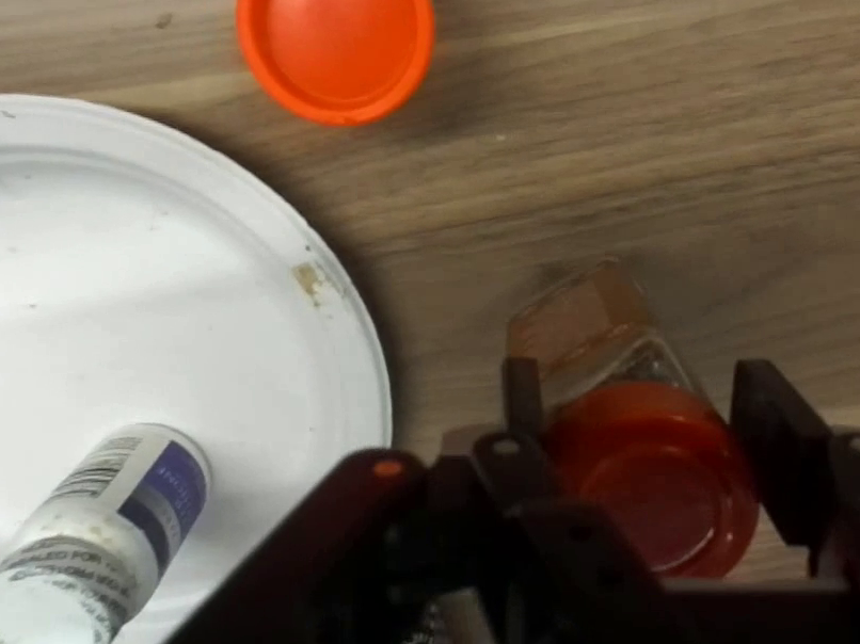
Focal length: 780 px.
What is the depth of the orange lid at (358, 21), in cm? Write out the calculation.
Real span ≈ 5.0 cm
Edge pixels: (237, 21), (433, 21)
Span in the image = 433 - 237 = 196 px
Depth = focal length · real span / span in the image = 780 · 5.0 / 196 = 19.9 cm
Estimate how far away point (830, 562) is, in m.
0.114
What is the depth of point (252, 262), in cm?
27.4
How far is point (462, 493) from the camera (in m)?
0.121
